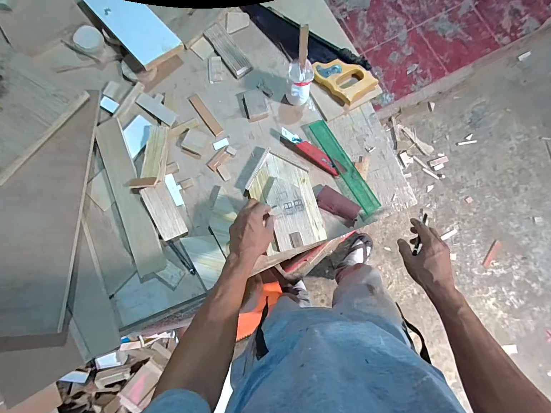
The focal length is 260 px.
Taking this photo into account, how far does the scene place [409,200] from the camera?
634mm

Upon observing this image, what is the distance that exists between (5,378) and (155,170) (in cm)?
51.8

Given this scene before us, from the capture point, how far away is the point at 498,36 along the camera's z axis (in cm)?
136.4

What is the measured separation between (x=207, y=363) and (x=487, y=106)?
1.805 metres

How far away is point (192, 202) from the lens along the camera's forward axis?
63.6 centimetres

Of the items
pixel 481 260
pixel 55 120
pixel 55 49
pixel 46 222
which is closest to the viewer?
pixel 46 222

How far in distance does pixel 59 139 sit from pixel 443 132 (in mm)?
1608

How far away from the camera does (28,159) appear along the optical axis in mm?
567

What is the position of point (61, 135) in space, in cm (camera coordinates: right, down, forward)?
(-48.4, -16.0, 59.9)

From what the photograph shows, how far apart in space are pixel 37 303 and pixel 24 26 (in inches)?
26.79

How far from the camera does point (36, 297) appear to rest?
0.518 m

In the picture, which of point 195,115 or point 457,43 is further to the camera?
point 457,43

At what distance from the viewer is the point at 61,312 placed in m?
0.508

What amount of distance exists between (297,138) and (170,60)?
39.5 cm

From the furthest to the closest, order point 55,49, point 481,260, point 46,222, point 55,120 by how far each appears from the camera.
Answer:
point 481,260 > point 55,49 > point 55,120 > point 46,222

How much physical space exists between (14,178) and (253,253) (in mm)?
537

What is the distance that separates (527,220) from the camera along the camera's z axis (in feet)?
4.338

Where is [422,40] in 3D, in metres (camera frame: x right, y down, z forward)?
(0.769, -0.865, 1.383)

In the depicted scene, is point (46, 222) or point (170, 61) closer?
point (46, 222)

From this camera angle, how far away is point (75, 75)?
65.5 cm

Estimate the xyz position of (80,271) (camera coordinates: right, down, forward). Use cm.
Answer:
(-42.6, 14.2, 57.7)

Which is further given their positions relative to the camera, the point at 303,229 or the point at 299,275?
the point at 299,275

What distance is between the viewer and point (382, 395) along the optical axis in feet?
0.908
